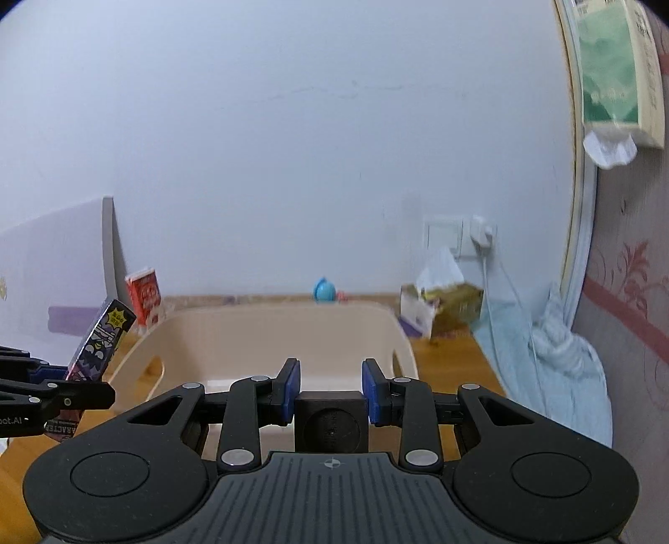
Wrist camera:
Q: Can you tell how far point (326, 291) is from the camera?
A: Looks like 60.2 centimeters.
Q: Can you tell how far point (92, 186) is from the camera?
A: Looks like 64.3 centimeters.
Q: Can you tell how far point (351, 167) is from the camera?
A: Looks like 60.3 centimeters.
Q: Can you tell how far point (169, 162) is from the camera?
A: Looks like 61.6 centimeters.
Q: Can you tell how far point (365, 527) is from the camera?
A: Looks like 3.9 centimeters.
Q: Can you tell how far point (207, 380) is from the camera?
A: Looks like 42.2 centimeters.
